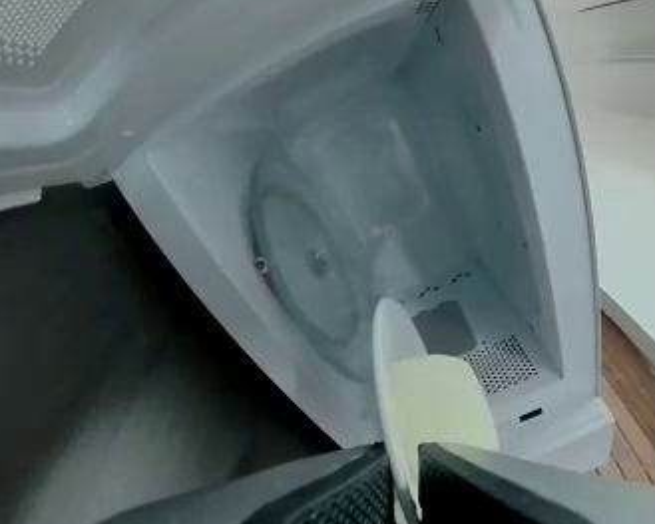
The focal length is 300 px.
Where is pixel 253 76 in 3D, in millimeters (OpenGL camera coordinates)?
(-39, 90, -141)

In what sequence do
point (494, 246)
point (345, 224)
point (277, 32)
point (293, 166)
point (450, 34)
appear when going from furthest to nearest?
point (345, 224) > point (293, 166) > point (494, 246) > point (450, 34) > point (277, 32)

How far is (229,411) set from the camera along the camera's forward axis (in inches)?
7.36

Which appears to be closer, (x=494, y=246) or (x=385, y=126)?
(x=494, y=246)

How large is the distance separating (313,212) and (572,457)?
37.7cm

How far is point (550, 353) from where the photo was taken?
0.655 ft

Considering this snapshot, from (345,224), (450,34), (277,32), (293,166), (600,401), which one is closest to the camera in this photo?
(277,32)

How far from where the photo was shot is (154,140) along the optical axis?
0.508 ft

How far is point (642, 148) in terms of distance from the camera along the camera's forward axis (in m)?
1.198

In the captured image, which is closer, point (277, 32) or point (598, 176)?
point (277, 32)

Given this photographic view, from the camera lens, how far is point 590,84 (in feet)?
6.725

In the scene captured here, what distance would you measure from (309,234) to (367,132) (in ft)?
0.548

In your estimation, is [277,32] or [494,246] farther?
[494,246]

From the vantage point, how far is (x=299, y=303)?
24.3cm

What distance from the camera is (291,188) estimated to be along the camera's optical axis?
336mm

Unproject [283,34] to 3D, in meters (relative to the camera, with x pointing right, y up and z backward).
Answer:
(-0.023, 0.099, -0.121)

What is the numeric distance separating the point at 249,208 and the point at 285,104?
0.435ft

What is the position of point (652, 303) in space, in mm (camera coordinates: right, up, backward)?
(969, -102, -578)

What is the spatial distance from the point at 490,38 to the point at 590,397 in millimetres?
288

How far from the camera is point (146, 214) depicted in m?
0.172

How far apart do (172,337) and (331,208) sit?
29.3 centimetres

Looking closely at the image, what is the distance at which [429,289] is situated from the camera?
420 mm

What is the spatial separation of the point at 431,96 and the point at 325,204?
191 mm
